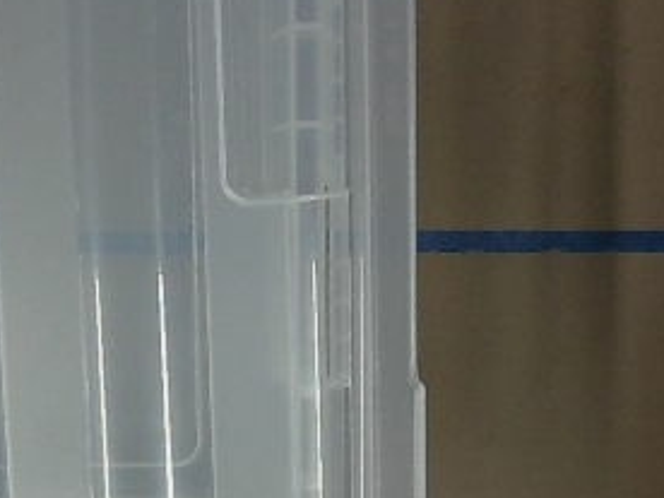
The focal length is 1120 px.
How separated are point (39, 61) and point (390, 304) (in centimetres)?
13.3

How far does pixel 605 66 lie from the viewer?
0.51m

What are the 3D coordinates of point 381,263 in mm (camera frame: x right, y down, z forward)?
(14, 4, 328)

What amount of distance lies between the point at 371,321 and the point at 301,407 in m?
0.04

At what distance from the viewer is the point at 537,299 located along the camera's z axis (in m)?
0.52

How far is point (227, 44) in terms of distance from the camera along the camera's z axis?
1.087 ft

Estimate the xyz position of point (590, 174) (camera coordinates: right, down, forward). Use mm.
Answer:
(114, -32, 515)

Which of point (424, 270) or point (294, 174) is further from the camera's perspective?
point (424, 270)

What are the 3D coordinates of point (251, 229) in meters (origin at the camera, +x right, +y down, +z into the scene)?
(-0.024, -0.006, 0.333)

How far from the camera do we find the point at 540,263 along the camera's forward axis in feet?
1.69

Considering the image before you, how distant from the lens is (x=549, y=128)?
51.2 centimetres

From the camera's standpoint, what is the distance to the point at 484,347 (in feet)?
1.69

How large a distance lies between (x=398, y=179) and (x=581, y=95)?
21.4 cm

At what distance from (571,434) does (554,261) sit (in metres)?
0.08

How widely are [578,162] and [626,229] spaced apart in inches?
1.47

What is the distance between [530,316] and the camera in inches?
20.31

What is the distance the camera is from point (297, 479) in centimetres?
34.0

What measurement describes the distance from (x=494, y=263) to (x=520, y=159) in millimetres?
47

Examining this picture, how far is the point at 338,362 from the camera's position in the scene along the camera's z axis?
335 mm
